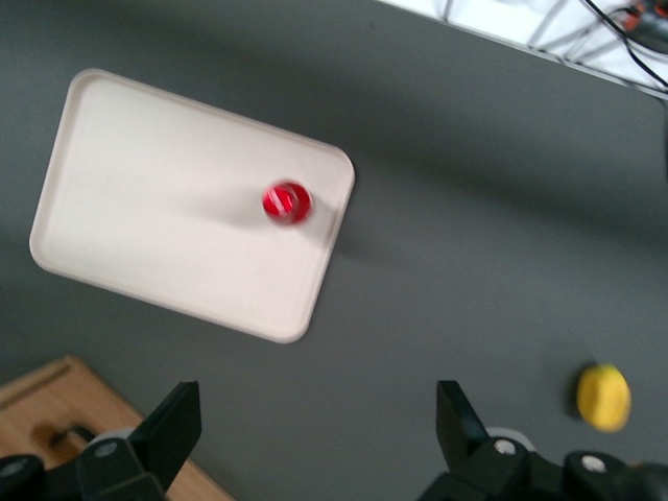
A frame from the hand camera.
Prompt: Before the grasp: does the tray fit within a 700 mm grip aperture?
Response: yes

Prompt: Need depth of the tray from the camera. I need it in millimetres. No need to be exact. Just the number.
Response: 531

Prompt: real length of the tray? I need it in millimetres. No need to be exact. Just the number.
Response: 389

